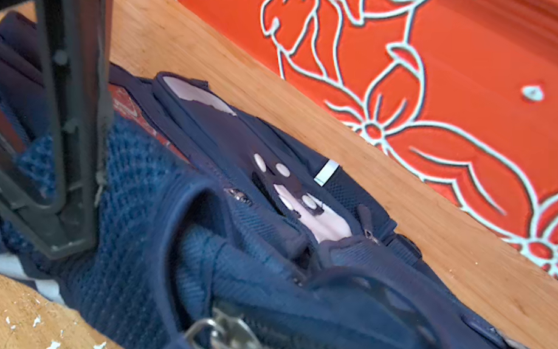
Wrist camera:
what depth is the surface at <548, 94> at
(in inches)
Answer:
~20.6 in
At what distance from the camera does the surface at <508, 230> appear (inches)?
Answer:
~22.9 in
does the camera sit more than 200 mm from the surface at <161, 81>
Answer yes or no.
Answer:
yes
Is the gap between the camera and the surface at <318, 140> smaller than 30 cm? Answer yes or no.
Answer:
no
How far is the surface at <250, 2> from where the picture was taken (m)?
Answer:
~0.673 m
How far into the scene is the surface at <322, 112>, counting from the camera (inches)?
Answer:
~24.2 in
